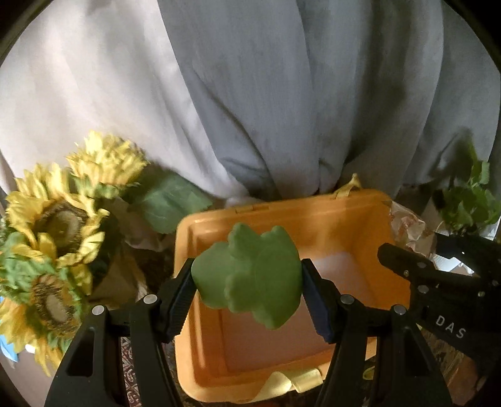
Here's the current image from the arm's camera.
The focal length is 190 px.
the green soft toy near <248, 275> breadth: 2.2 inches
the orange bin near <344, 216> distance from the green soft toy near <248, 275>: 8.6 inches
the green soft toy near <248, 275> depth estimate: 3.2 inches
